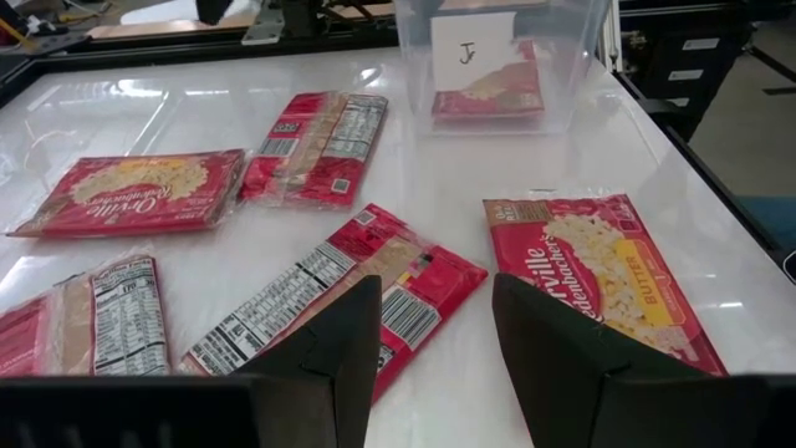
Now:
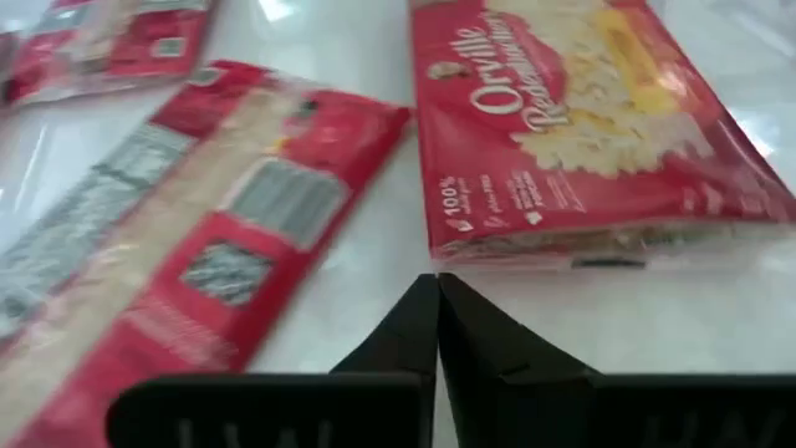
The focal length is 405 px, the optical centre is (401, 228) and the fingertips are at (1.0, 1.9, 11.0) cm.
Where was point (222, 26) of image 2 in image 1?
[371, 172]
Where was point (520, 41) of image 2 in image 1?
[569, 263]
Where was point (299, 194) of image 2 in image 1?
[413, 316]
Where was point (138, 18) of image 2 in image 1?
[323, 159]
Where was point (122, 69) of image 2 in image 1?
[311, 194]
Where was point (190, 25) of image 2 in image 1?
[353, 172]
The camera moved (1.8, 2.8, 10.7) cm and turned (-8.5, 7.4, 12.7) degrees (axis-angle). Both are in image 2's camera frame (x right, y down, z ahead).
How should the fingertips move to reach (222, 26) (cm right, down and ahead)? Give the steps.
In image 1: (371, 172)
Lens distortion: small
Without the rotation = (371, 172) rotated by (8.5, -7.4, -12.7) degrees = (297, 122)
Parallax in y = 122 - 26 = 96 px
Pixels from centre = 122 - 228 = -106 px
Depth = (focal length * move down - pixels from centre * move ahead) / parallax = (405 * 2.8 - (-106) * 10.7) / 96 = (1134 - (-1134.2)) / 96 = 2268.2 / 96 = 23.6 cm
Right of the camera = (x - centre x) * depth / focal length = (222 - 401) * 23.6 / 405 = -10.4 cm
Down from the camera = (y - centre y) * depth / focal length = (26 - 228) * 23.6 / 405 = -11.8 cm
Offset = (right, down, depth) - fingertips = (-10.4, -11.8, 23.6) - (1.0, 1.9, 11.0) = (-11.4, -13.7, 12.6) cm
Between the fingers? no
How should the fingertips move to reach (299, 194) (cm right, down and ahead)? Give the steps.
In image 1: (413, 316)
Lens distortion: small
Without the rotation = (413, 316) rotated by (8.5, -7.4, -12.7) degrees = (373, 256)
Parallax in x = 373 - 299 = 74 px
Pixels from centre = 373 - 401 = -28 px
Depth = (focal length * move right - pixels from centre * move ahead) / parallax = (405 * 1.8 - (-28) * 10.7) / 74 = (729 - (-299.6)) / 74 = 1028.6 / 74 = 13.9 cm
Right of the camera = (x - centre x) * depth / focal length = (299 - 401) * 13.9 / 405 = -3.5 cm
Down from the camera = (y - centre y) * depth / focal length = (194 - 228) * 13.9 / 405 = -1.2 cm
Offset = (right, down, depth) - fingertips = (-3.5, -1.2, 13.9) - (1.0, 1.9, 11.0) = (-4.5, -3.1, 2.9) cm
Between the fingers? no
